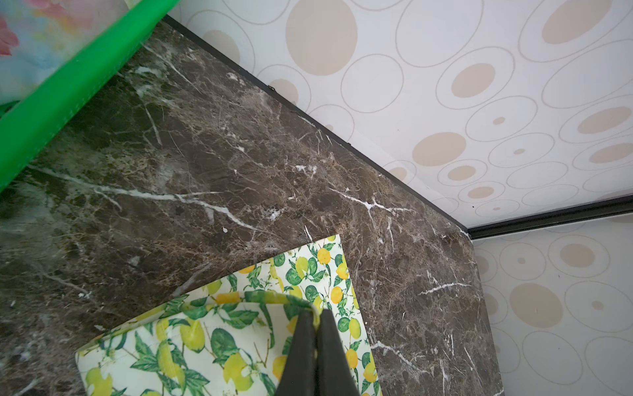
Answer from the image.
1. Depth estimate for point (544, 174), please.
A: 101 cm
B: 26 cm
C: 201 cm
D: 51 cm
D: 51 cm
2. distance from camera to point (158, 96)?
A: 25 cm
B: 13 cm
A: 25 cm
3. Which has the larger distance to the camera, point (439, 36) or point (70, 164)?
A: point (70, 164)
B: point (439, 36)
B: point (439, 36)
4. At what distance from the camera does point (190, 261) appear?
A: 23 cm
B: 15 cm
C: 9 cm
A: 23 cm
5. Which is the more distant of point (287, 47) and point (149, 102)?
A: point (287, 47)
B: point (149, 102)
A: point (287, 47)
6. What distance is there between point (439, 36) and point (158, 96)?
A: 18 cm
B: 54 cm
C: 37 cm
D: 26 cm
C: 37 cm
